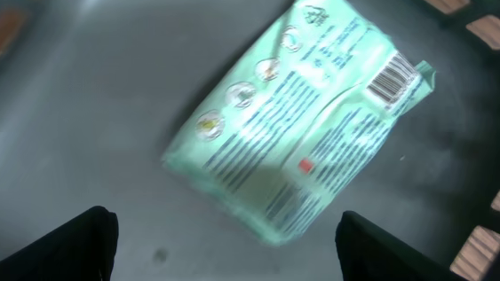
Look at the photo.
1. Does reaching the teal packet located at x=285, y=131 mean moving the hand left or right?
Right.
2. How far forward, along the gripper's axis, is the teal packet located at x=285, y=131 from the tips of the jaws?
Roughly 4.3 centimetres.
